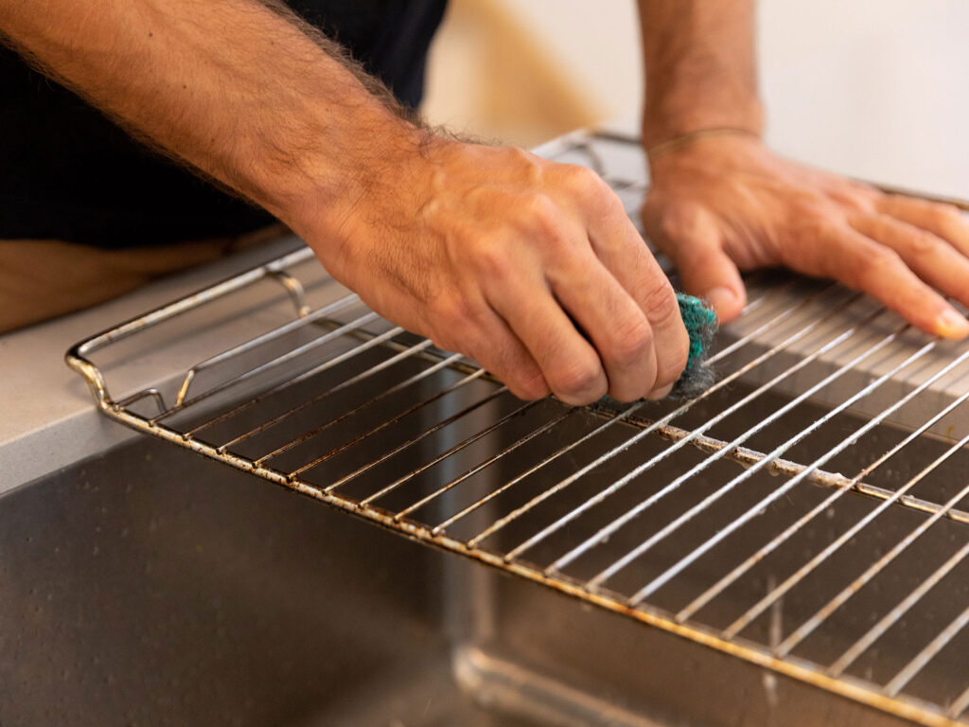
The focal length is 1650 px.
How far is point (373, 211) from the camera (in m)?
0.698
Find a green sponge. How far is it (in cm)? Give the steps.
Pixel: (697, 346)
Edge pixels: (694, 396), (697, 297)
Size in the image = √((697 - 694)² + (396 - 297)²) = 99 px
Real size ≈ 4.3 cm
Distance from the camera = focal length · real size / size in the image = 1650 · 4.3 / 99 = 71.7 cm
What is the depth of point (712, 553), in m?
0.891
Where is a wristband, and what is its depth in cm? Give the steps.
Pixel: (695, 137)
Edge pixels: (646, 150), (758, 133)
Size in the image = √((758 - 646)² + (150 - 133)²) = 113 px
Real size ≈ 6.4 cm
Distance from the camera = focal length · real size / size in the image = 1650 · 6.4 / 113 = 93.5 cm
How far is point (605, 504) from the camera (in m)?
0.913
